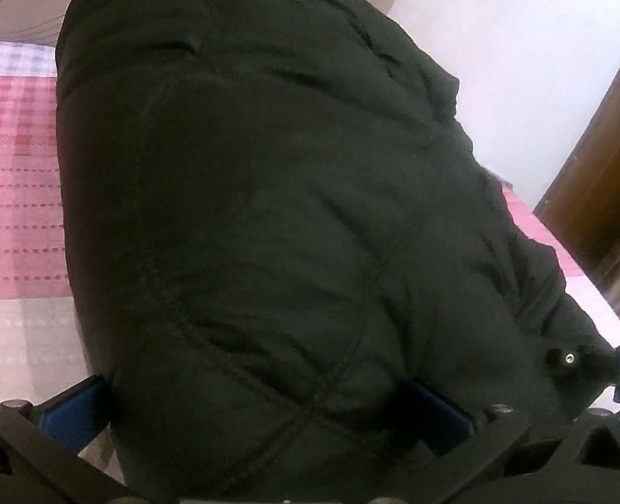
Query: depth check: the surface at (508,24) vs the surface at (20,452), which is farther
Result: the surface at (508,24)
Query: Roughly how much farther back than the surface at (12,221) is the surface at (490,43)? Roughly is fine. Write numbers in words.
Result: fifty centimetres
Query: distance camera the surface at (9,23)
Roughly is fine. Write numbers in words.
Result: forty-two centimetres
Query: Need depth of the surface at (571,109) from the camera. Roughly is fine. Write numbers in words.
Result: eighty-nine centimetres
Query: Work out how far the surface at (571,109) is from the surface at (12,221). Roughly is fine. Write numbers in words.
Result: one hundred ten centimetres
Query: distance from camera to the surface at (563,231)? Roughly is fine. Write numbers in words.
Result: one hundred sixteen centimetres
